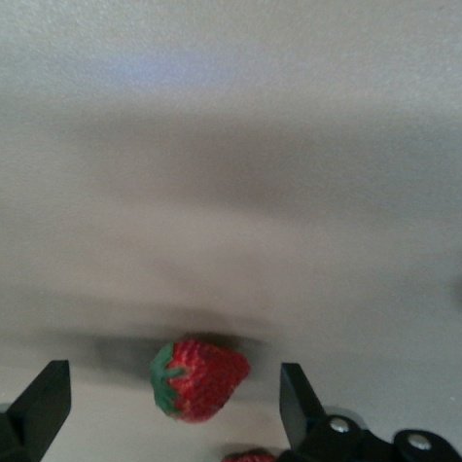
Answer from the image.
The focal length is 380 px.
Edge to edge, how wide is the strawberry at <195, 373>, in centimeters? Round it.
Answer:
Best guess: 3 cm.
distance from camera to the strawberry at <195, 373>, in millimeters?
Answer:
Approximately 142 mm.
